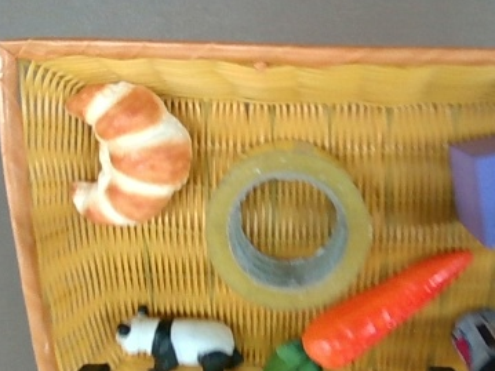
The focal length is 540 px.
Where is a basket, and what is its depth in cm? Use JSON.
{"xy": [385, 108], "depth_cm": 38.7}
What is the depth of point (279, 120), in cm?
39.1
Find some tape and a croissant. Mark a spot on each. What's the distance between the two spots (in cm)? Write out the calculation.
Tape: pixel (299, 283), depth ≈ 37.6 cm
Croissant: pixel (142, 141), depth ≈ 34.5 cm
Difference across the image ≈ 14.0 cm
Depth difference = 37.6 - 34.5 = 3.1 cm
Distance = sqrt(difference across the image^2 + depth difference^2) = sqrt(14.0^2 + 3.1^2) = 14.3 cm
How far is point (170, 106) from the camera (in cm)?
38.7
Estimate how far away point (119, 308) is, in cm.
42.4
